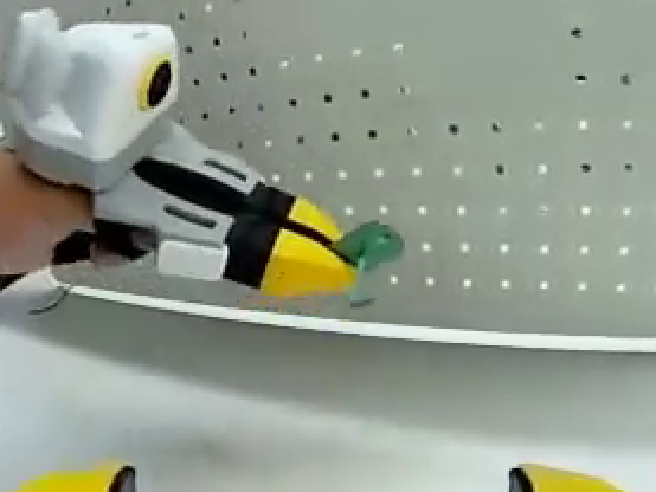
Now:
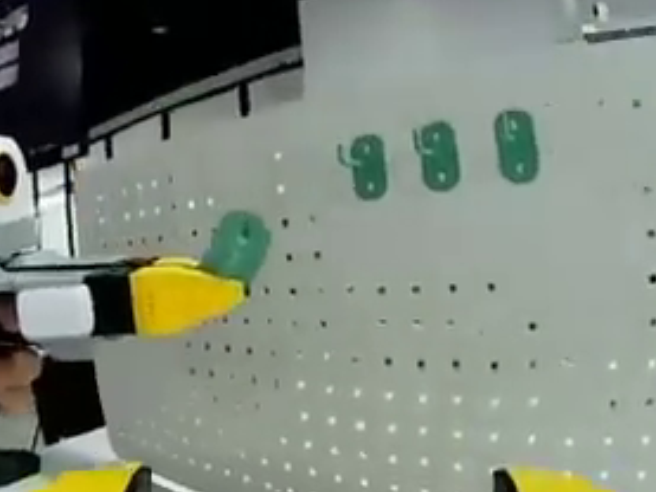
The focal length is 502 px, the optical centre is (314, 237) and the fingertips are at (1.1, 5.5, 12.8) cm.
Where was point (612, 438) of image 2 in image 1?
[548, 207]
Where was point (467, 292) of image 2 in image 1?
[374, 51]
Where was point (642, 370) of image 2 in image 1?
[573, 131]
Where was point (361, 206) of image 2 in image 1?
out of view
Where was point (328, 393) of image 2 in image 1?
[244, 169]
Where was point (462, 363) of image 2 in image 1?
[379, 132]
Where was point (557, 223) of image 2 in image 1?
out of view
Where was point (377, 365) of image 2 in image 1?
[291, 143]
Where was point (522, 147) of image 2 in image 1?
out of view
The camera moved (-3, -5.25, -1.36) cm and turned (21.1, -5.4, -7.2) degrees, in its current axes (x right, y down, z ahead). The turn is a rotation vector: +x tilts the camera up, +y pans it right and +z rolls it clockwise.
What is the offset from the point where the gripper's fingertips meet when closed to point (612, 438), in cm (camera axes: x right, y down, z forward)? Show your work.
Match in image 1: (548, 207)
Lens distortion: too large to triangulate
Estimated depth ≈ 25.8 cm
Right of the camera ≈ 18.8 cm
Down from the camera ≈ 12.8 cm
From the fingertips = (right, down, depth) - fingertips = (18.8, 12.8, 25.8) - (1.1, 5.5, 12.8) = (17.7, 7.3, 13.0) cm
Between the fingers? no
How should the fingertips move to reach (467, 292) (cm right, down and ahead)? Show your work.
Match in image 1: (374, 51)
Lens distortion: too large to triangulate
Estimated depth ≈ 31.0 cm
Right of the camera ≈ 9.8 cm
Down from the camera ≈ 3.5 cm
From the fingertips = (right, down, depth) - fingertips = (9.8, 3.5, 31.0) - (1.1, 5.5, 12.8) = (8.7, -2.0, 18.2) cm
Between the fingers? no
